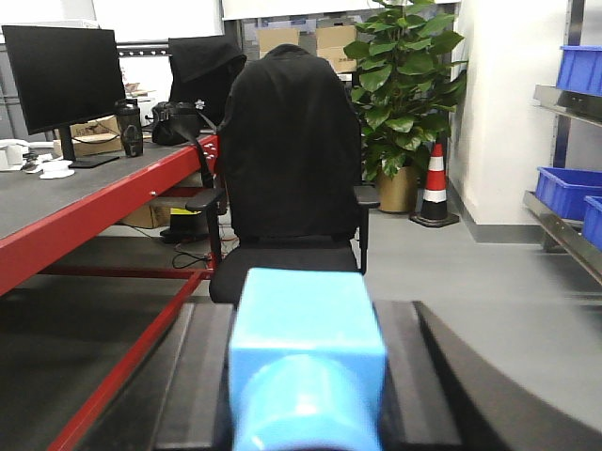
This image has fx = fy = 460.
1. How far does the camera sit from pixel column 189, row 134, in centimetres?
186.4 cm from the camera.
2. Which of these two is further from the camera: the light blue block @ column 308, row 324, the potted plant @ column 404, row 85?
I think the potted plant.
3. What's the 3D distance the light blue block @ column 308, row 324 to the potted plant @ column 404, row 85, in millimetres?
It's about 2785 mm.
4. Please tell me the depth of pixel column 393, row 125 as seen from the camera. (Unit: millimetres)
Pixel column 393, row 125 sits about 2666 mm away.
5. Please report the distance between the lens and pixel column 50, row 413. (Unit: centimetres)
Estimated at 153.1 cm.
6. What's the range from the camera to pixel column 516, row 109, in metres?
That's 2.310 m.
